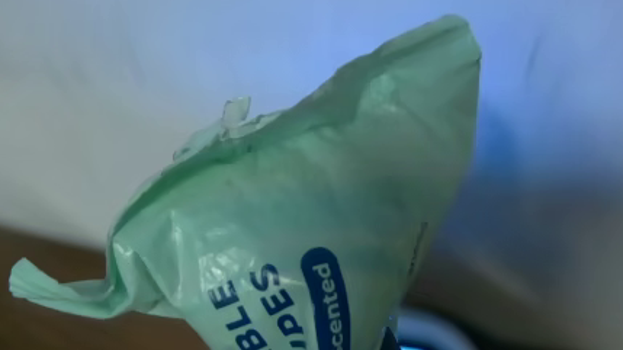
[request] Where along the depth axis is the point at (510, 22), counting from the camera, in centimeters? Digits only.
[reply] 12
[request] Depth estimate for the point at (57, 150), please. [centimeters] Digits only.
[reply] 23
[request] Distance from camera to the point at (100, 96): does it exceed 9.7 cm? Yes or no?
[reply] Yes.
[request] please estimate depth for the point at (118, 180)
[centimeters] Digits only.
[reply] 24
